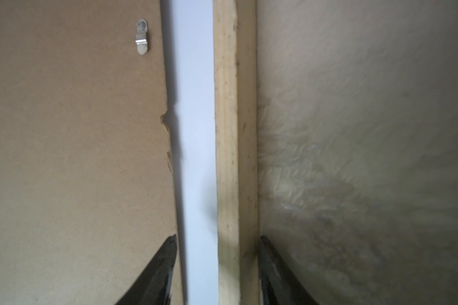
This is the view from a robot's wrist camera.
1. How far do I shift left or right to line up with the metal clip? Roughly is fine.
0.05 m left.
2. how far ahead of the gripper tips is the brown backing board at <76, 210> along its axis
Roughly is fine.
Approx. 0.06 m.
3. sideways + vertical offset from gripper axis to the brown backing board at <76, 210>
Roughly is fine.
0.13 m left / 0.03 m down.
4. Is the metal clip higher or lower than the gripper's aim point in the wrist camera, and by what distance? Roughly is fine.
0.11 m up.
